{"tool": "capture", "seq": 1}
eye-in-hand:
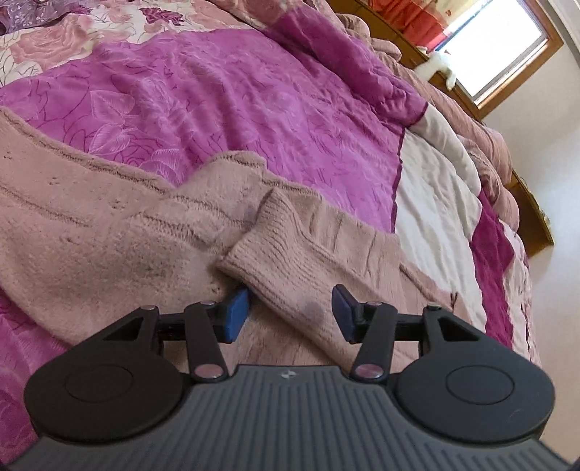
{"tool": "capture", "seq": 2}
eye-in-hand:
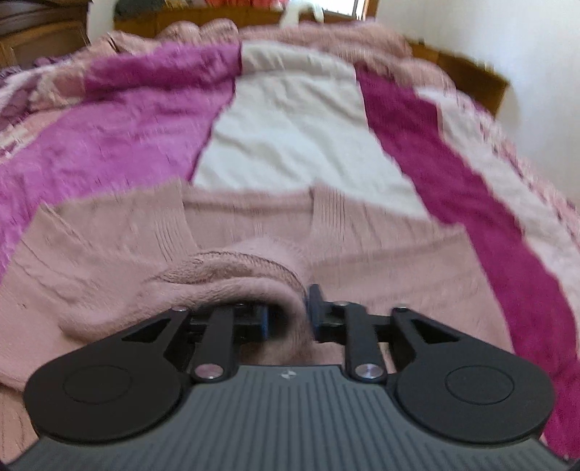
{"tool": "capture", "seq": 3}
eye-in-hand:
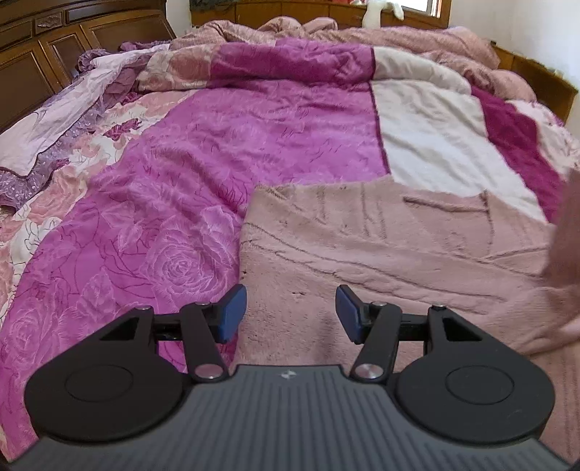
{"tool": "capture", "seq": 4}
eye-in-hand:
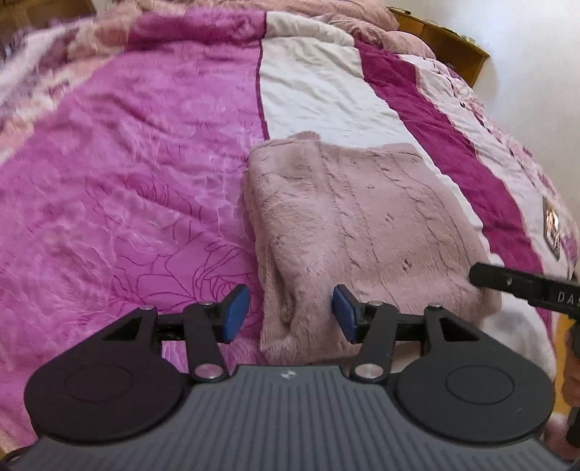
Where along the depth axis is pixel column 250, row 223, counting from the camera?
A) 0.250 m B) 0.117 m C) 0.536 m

A)

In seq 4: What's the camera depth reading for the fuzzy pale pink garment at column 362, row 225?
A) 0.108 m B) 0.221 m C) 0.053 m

B)

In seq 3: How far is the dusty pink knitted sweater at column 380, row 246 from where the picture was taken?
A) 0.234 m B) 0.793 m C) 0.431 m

A)

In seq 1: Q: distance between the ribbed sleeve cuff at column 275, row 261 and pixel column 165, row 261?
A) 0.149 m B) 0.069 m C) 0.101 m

B)

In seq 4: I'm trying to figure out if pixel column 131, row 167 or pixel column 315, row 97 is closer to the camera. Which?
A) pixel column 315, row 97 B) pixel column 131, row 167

B)

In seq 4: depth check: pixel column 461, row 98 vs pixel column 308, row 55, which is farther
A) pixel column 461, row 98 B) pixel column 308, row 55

A)

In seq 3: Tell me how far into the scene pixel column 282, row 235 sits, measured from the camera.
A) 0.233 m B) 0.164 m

A)

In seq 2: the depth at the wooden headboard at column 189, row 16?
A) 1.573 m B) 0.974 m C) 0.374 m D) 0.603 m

A)

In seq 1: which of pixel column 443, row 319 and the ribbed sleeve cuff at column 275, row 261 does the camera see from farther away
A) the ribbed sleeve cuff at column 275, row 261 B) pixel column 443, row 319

A)

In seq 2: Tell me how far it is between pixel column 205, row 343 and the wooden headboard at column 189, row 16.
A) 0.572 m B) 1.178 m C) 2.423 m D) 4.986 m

C)

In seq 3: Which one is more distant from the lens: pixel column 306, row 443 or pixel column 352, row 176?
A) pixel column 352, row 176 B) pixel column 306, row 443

A)

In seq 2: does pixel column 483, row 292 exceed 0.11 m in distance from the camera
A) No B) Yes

B)

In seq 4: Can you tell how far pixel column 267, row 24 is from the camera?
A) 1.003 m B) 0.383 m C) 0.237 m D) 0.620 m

D)

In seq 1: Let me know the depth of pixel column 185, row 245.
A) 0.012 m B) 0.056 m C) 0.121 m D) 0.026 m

C)

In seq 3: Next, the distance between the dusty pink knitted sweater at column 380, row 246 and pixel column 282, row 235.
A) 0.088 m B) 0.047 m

A)

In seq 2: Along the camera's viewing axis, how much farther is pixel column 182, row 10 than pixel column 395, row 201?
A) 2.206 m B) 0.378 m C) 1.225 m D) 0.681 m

C)

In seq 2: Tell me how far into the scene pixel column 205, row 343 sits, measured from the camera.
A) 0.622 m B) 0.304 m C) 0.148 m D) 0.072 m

D)

